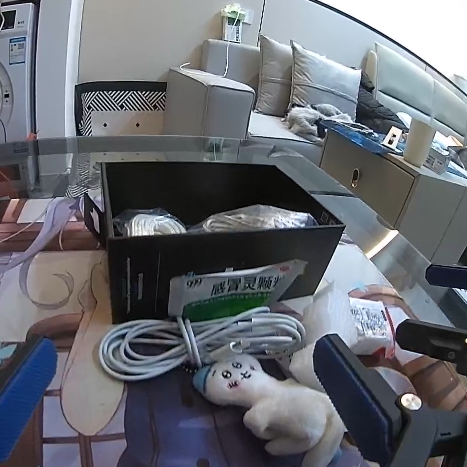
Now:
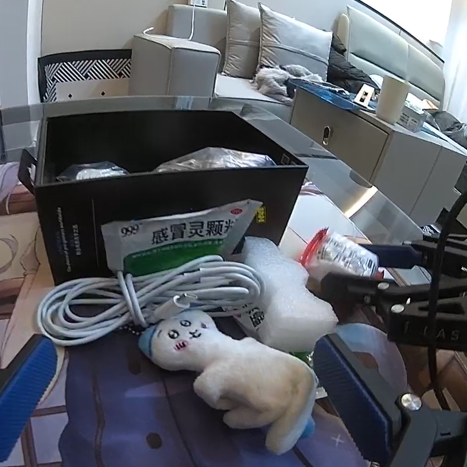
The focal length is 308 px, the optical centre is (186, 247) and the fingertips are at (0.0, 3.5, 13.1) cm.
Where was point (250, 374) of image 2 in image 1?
[292, 409]
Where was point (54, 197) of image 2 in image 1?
[124, 248]
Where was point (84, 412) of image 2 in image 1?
[141, 439]
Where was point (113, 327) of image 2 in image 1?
[173, 366]
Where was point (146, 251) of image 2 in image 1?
[204, 301]
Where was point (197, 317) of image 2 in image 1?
[246, 360]
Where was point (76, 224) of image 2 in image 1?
[142, 272]
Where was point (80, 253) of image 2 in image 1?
[141, 297]
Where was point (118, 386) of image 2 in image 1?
[172, 417]
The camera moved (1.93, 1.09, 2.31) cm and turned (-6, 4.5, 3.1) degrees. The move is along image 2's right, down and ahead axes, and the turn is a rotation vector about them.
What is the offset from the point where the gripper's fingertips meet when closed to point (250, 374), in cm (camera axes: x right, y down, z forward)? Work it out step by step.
Match in image 1: (292, 409)
Lens distortion: too large to triangulate
Depth by eye ≈ 11.5 cm
Right of the camera ≈ 2.6 cm
Down from the camera ≈ 5.2 cm
From the fingertips = (right, down, depth) − fingertips = (2.6, 5.2, 11.5) − (0.0, 3.5, 13.1) = (2.6, 1.7, -1.6) cm
Between the fingers? maybe
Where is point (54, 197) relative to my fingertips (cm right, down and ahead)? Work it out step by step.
Match in image 1: (124, 248)
Lens distortion: too large to triangulate
Depth by eye ≈ 14.5 cm
Right of the camera ≈ -6.7 cm
Down from the camera ≈ -2.6 cm
From the fingertips = (right, down, depth) − fingertips = (-6.7, -2.6, 14.5) − (0.0, 3.5, 13.1) = (-6.7, -6.1, 1.4) cm
Between the fingers? no
